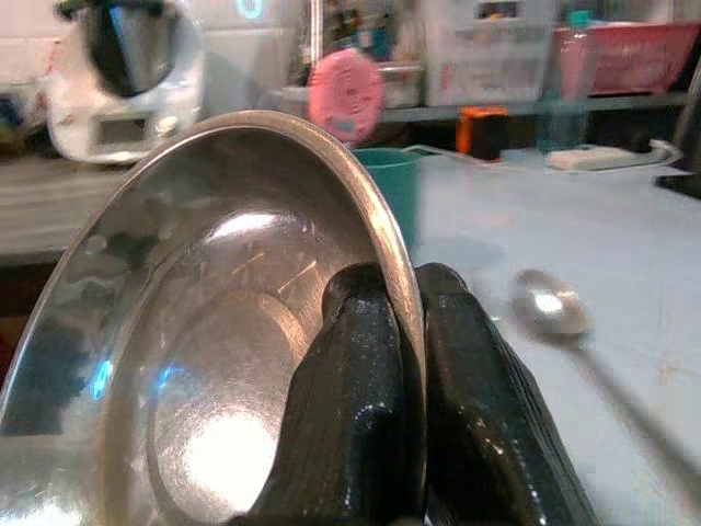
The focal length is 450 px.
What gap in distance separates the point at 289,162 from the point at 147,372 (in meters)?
0.098

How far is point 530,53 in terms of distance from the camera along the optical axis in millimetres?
795

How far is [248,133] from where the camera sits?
0.396 ft

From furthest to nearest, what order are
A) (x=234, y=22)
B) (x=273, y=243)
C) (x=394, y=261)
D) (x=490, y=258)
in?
(x=234, y=22)
(x=490, y=258)
(x=273, y=243)
(x=394, y=261)

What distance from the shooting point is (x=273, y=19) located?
1028mm

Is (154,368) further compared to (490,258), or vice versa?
(490,258)

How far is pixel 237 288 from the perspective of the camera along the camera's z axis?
0.153m

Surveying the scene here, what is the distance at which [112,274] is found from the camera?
0.541 ft

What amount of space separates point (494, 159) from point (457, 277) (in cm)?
72.4

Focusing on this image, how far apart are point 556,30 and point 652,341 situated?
70.2 cm

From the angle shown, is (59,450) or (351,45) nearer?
(59,450)

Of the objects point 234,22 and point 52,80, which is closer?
point 52,80

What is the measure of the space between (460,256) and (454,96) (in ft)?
1.640

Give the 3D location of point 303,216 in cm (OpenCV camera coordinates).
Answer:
(-1.5, -1.2, 13.7)

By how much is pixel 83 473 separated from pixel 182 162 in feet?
0.367

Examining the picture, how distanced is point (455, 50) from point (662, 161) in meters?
0.381

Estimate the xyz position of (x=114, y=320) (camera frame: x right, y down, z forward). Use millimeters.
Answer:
(-89, 24, 167)

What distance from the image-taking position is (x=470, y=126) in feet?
2.449

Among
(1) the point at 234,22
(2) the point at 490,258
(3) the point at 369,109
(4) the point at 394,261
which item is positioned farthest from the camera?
(1) the point at 234,22

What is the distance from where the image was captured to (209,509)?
0.128m

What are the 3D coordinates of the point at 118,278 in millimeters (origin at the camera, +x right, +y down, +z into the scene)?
(-87, 8, 166)

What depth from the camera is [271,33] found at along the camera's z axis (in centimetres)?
104.0

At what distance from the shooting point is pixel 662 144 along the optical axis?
0.700 meters
